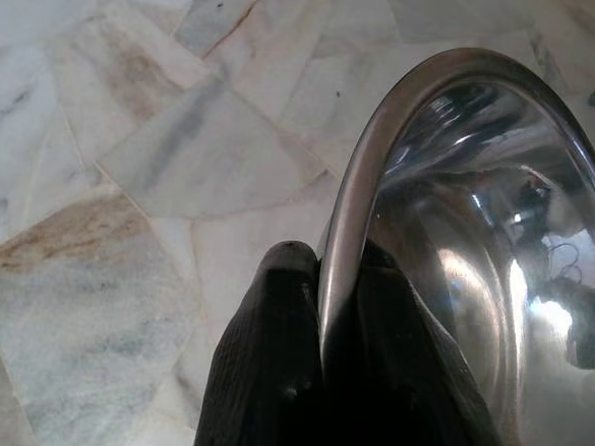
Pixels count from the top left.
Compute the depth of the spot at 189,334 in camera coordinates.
about 73.7 centimetres
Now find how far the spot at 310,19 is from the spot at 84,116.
about 57.7 centimetres
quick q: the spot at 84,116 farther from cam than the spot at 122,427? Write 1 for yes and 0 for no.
1
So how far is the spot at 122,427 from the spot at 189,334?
about 18.2 centimetres
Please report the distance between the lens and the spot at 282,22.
about 100.5 centimetres
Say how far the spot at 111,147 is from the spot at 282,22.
about 50.5 centimetres
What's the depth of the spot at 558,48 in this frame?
about 97.6 centimetres
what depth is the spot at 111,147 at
about 88.1 centimetres
